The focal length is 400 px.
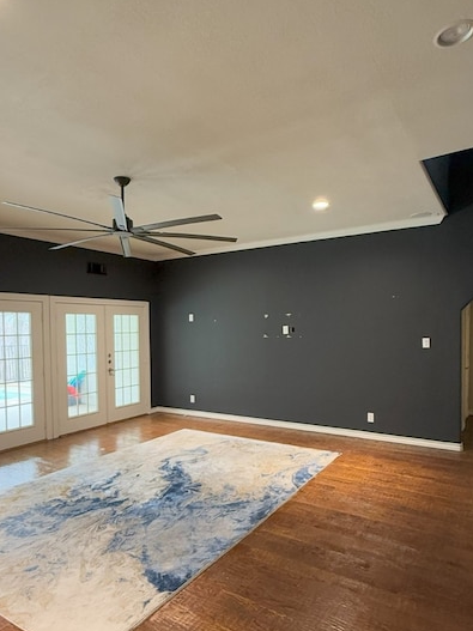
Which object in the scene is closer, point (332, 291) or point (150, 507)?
point (150, 507)

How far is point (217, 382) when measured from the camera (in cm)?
697

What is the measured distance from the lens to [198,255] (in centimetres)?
714

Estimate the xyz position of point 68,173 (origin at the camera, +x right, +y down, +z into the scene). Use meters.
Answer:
(-1.43, -1.20, 3.50)

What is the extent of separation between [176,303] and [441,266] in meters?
4.46

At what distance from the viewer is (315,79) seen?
2236mm

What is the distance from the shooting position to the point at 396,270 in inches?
214

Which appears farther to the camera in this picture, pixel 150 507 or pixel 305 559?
pixel 150 507

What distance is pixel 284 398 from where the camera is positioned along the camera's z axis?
6254mm

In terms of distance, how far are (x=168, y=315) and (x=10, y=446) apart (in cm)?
340

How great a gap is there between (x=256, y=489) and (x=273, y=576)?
4.53 ft

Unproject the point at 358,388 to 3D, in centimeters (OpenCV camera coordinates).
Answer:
(175, 107, 562)

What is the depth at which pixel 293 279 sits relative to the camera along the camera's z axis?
6214mm

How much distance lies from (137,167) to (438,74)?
2.23 metres

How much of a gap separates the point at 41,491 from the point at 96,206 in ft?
9.87

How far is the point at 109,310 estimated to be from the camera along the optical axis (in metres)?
6.88

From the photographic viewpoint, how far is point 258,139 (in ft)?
9.62

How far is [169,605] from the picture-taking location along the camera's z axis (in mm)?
2195

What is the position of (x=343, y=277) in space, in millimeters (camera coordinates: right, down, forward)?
(1555, -529, 5821)

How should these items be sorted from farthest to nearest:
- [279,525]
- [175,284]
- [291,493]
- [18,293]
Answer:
[175,284] > [18,293] > [291,493] > [279,525]

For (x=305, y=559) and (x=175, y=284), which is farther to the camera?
(x=175, y=284)

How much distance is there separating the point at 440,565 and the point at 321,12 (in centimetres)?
320

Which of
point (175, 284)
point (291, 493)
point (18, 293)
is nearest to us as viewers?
point (291, 493)
